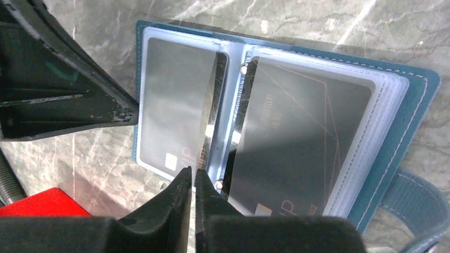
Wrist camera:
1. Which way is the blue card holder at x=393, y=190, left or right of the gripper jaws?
right
